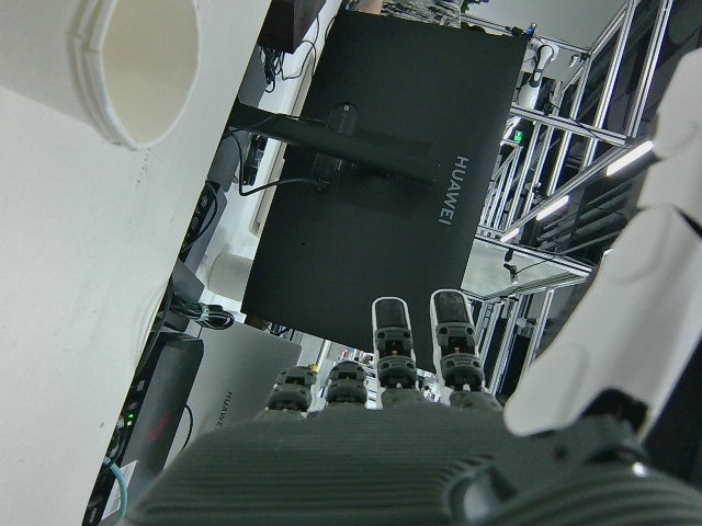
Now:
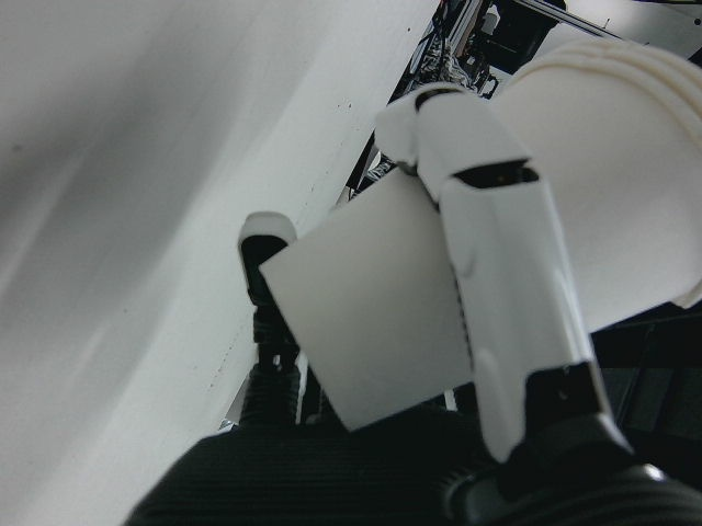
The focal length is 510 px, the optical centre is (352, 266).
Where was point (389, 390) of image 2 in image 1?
out of view
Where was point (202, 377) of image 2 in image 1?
[118, 161]
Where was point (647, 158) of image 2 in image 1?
out of view
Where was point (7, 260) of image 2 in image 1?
out of view
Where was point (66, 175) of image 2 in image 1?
out of view
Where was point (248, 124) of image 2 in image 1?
out of view
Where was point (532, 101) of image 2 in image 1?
out of view
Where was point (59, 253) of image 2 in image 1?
out of view
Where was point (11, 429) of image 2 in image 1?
out of view
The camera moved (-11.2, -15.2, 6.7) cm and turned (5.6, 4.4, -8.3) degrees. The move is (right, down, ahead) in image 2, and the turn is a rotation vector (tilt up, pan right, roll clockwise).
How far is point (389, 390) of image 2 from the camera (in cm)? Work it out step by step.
Match in image 1: out of view, so can't triangulate
Depth by eye ≈ 11.2 cm
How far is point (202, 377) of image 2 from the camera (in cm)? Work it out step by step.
Match in image 1: (118, 161)
Lens distortion: small
Corrected for the turn = (118, 161) rotated by (-5.6, -4.4, 8.3) degrees = (89, 173)
Shift in y = 173 − 377 = -204 px
Pixels from centre = 173 − 266 = -93 px
Depth = (focal length × move down − pixels from centre × move ahead) / shift = (510 × (-15.2) − (-93) × 6.7) / (-204) = (-7752 − (-623.1)) / (-204) = -7128.9 / (-204) = 34.9 cm
